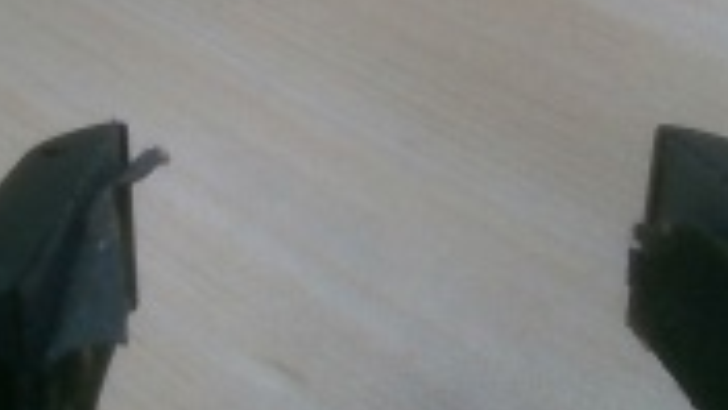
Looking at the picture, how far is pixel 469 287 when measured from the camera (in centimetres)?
15.4

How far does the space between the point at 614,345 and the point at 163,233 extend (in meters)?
0.079

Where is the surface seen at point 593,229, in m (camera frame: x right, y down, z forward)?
(0.039, 0.004, 0.159)

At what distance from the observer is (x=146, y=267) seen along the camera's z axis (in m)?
0.160

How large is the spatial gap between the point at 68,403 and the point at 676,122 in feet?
0.420

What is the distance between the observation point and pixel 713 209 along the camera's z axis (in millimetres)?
88

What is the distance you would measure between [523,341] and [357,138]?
49 millimetres

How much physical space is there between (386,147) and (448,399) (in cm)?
4.9

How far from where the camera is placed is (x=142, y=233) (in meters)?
0.164

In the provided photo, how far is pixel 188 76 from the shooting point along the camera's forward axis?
0.182 meters

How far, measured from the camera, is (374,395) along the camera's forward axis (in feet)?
0.479

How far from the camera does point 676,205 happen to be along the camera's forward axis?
95 millimetres

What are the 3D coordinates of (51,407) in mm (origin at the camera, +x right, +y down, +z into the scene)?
(-25, 16, 71)

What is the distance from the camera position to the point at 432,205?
16.3 cm

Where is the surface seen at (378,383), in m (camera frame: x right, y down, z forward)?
(0.002, 0.028, 0.147)

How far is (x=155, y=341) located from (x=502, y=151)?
0.233 feet

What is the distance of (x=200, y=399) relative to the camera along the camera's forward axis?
0.483 ft
